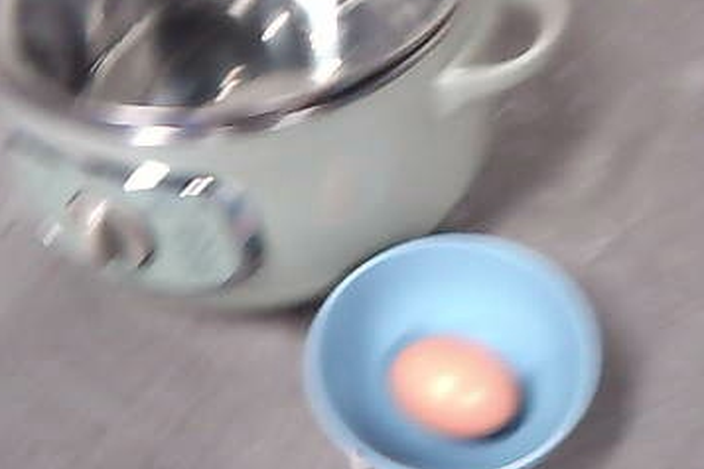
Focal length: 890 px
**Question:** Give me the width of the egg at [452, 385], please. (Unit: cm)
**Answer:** About 6.1 cm

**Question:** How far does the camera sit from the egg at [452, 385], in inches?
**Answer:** About 15.4 in

